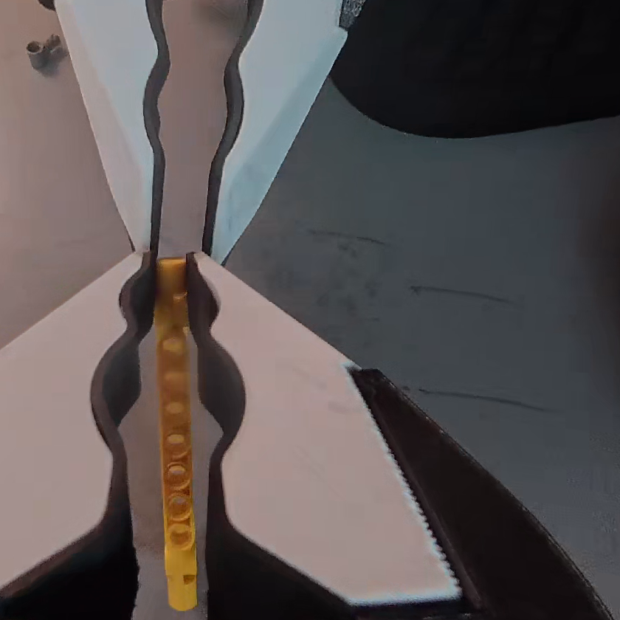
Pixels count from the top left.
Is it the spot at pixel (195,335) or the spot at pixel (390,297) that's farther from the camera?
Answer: The spot at pixel (390,297)
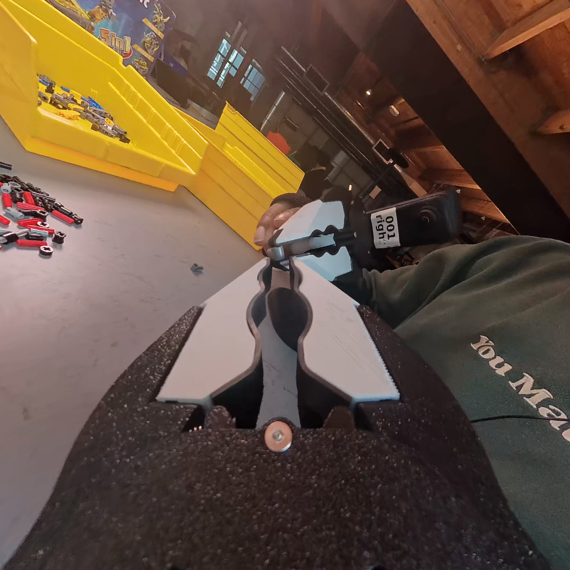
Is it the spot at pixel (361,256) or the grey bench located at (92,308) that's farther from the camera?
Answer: The spot at pixel (361,256)
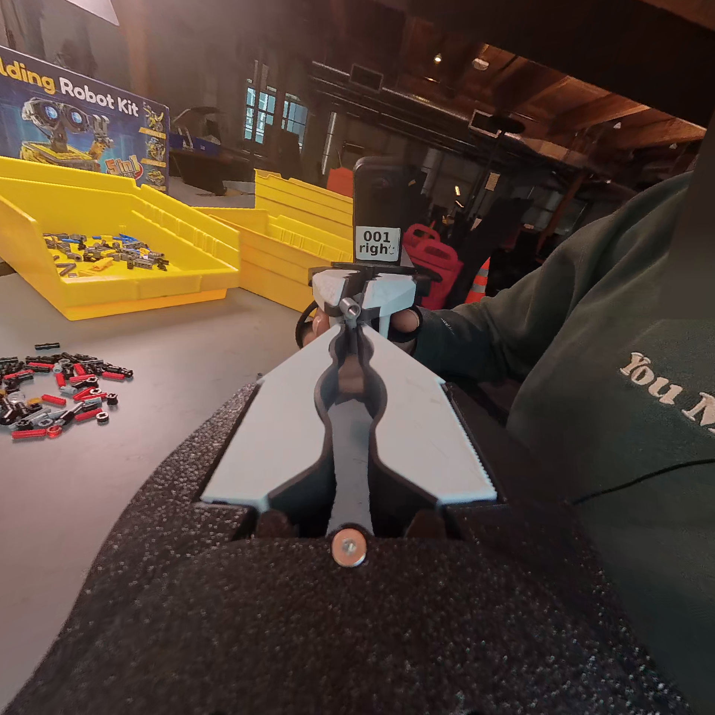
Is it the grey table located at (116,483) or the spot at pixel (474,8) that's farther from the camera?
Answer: The spot at pixel (474,8)
